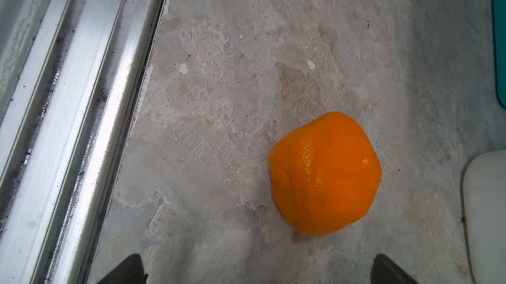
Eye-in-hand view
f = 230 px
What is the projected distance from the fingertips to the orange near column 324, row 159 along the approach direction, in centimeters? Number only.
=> 5.6
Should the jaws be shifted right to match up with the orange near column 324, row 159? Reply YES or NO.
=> YES
